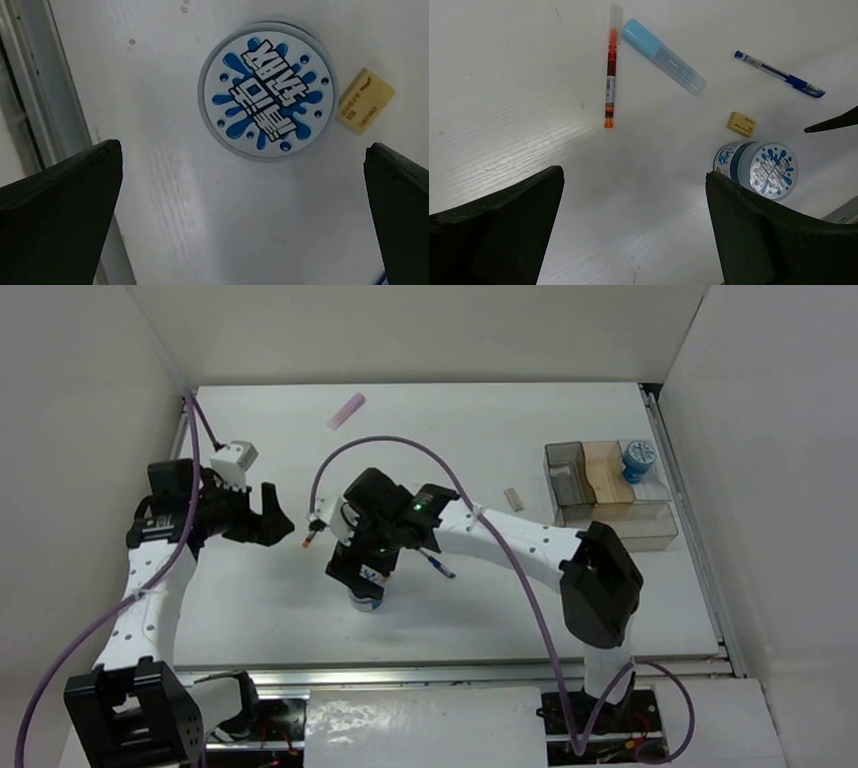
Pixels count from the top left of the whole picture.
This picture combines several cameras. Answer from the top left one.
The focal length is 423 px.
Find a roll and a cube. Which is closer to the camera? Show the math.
Roll: at (267, 96), depth ~ 18.9 cm
Cube: at (366, 102), depth ~ 24.4 cm
Compare the depths: 18.9 < 24.4
Closer: roll
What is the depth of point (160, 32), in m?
0.256
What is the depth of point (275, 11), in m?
0.246
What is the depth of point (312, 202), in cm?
27.3
